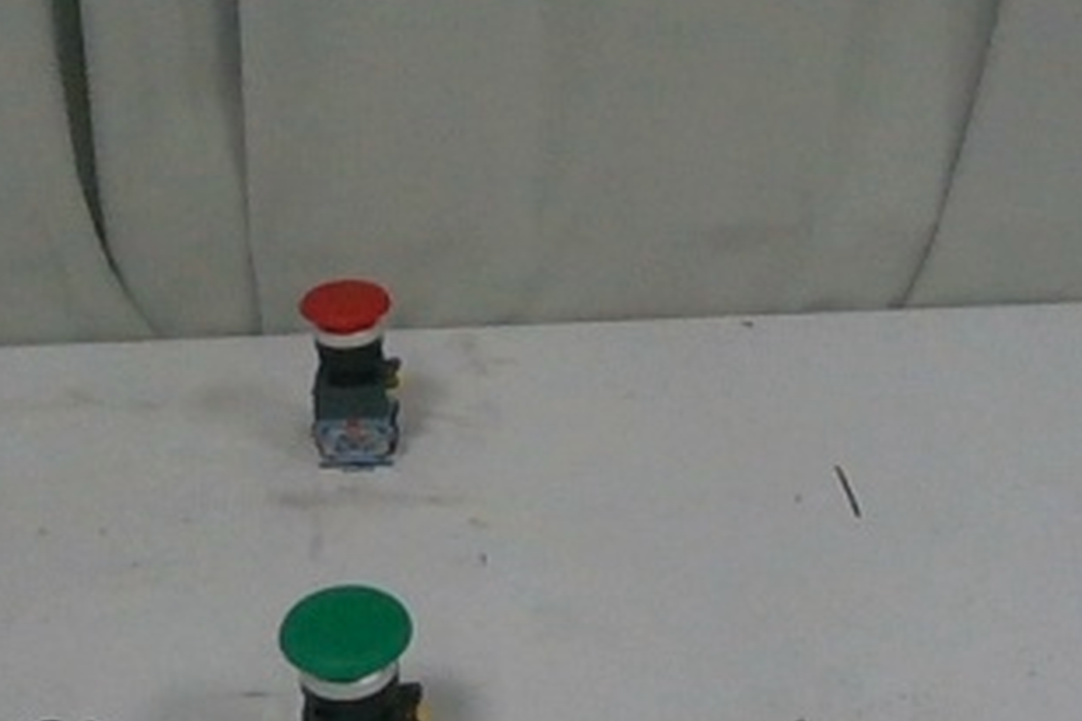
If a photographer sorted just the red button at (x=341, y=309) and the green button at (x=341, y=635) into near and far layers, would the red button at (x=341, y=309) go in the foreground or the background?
the background
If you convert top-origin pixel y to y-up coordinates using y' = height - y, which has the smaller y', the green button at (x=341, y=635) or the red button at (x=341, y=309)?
the green button
